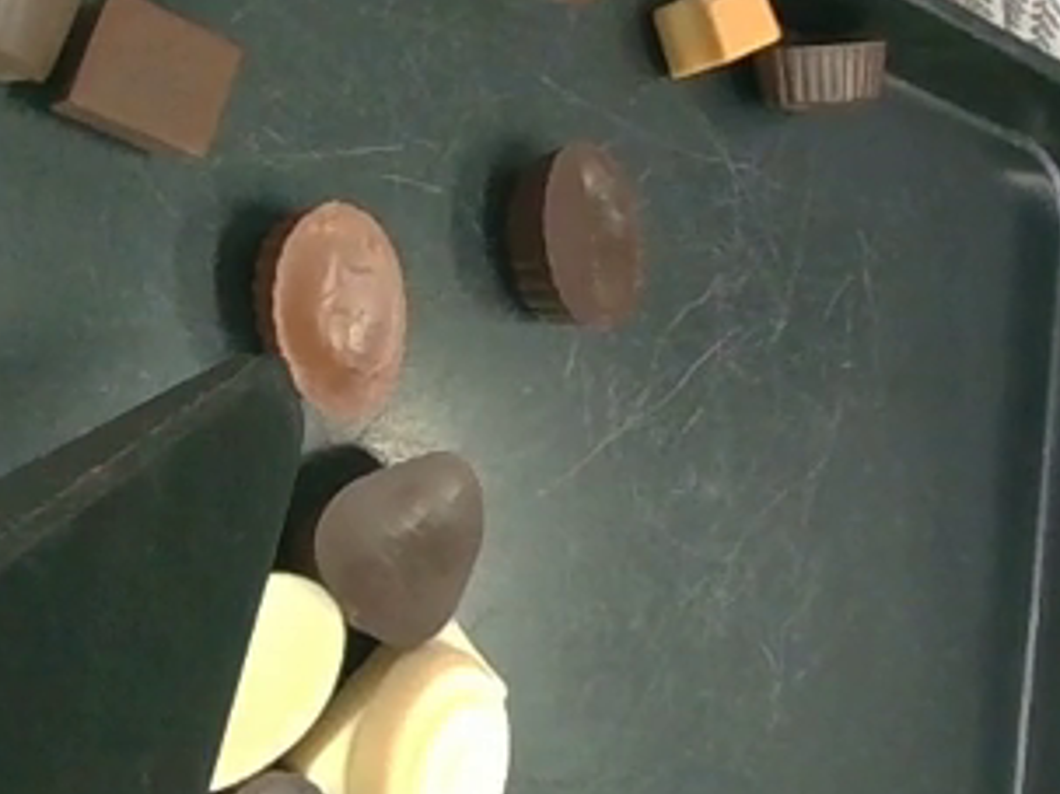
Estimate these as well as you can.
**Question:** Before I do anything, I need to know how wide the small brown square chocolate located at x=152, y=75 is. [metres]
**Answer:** 0.023m

